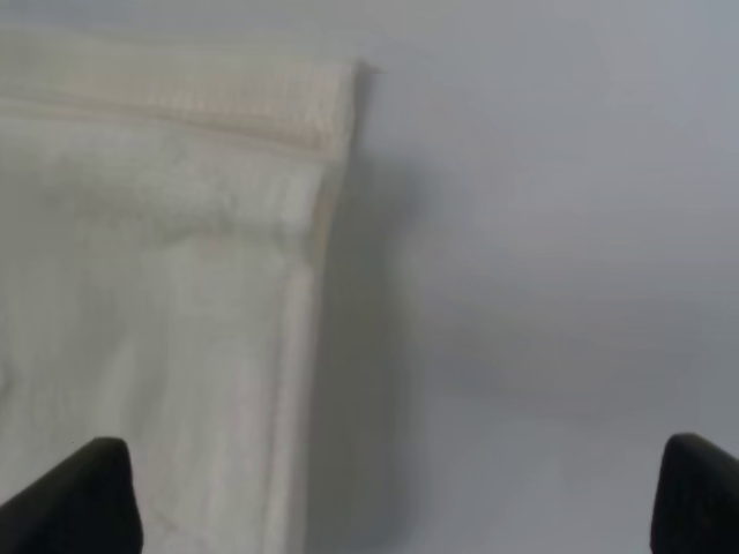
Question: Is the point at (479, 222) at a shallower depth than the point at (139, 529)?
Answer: no

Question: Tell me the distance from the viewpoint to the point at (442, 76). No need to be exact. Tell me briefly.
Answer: The distance between the lens and the point at (442, 76) is 15 cm.

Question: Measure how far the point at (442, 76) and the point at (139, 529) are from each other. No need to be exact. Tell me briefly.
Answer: Straight-line distance, the point at (442, 76) to the point at (139, 529): 11 cm.

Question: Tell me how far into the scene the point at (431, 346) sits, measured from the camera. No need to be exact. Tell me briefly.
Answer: In this image, the depth of the point at (431, 346) is roughly 17 cm.

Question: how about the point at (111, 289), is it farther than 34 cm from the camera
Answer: no

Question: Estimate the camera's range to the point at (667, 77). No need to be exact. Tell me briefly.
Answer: The range from the camera to the point at (667, 77) is 15 cm.

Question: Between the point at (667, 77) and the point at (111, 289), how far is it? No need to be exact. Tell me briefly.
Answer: The real-world distance between the point at (111, 289) and the point at (667, 77) is approximately 13 cm.

